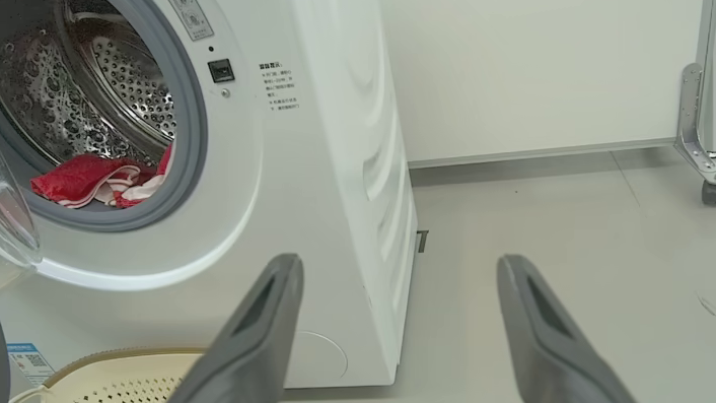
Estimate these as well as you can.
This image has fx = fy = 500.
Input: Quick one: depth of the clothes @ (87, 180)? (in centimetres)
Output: 62 cm
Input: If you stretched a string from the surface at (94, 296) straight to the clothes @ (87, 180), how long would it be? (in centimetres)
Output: 15 cm
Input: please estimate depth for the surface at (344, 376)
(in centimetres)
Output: 64 cm
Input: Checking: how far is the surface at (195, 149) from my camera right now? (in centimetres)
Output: 52 cm
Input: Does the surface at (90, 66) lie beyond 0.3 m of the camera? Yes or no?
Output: Yes
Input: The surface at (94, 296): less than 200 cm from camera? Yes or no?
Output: Yes
